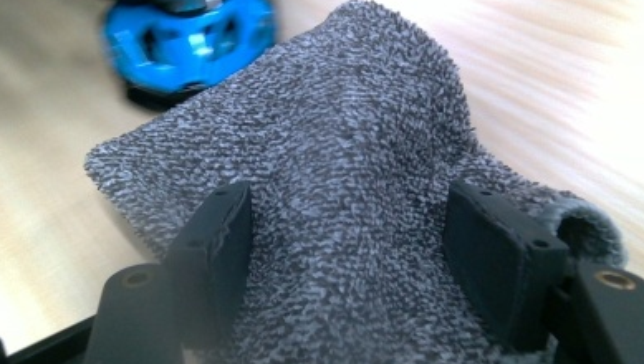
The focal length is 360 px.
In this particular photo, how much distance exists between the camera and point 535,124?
0.441 ft

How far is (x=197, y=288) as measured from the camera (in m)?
0.06

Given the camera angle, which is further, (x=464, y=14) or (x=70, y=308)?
(x=464, y=14)

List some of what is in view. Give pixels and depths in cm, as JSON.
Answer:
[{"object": "grey cloth", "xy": [331, 194], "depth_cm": 9.0}]

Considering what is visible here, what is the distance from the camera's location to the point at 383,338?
0.254ft

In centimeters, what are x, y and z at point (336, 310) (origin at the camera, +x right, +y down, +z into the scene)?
(0.3, 2.8, 7.8)

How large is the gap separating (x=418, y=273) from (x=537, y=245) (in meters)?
0.03

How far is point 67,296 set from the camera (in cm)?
10.8

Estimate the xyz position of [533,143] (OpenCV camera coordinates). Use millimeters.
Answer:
(77, -14, 131)

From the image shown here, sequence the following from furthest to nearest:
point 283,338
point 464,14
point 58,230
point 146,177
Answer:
point 464,14 → point 58,230 → point 146,177 → point 283,338

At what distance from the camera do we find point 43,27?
168 millimetres

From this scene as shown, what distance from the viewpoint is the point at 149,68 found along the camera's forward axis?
0.414 ft

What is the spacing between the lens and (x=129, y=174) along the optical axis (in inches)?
3.80

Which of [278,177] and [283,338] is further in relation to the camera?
[278,177]

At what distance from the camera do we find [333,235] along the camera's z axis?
85mm

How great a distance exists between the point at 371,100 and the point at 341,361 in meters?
0.07

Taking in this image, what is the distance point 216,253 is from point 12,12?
196 mm

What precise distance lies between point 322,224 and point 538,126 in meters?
0.10
